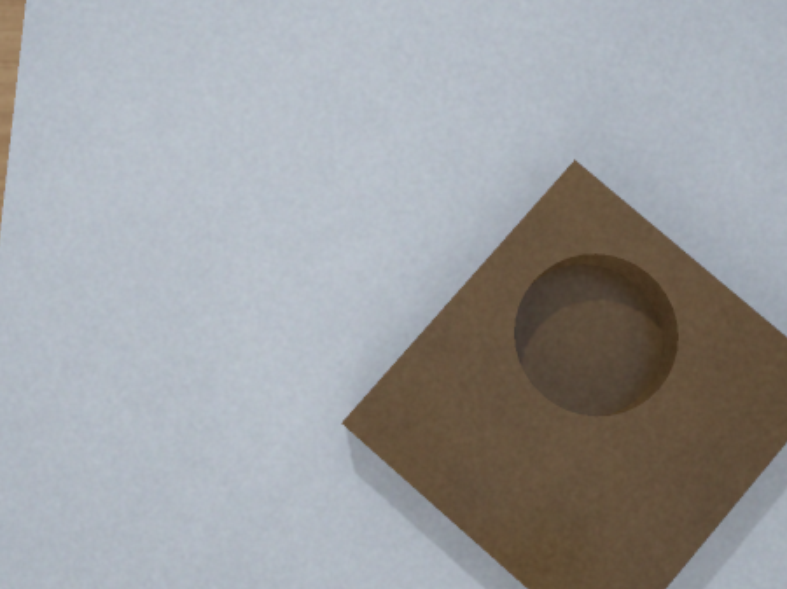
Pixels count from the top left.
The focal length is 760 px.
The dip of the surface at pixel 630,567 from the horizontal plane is 0 degrees.
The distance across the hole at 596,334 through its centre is 1.8 inches.
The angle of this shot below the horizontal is 79 degrees.
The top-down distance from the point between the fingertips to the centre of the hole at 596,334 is 3.0 inches.
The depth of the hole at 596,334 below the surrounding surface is 0.5 inches.
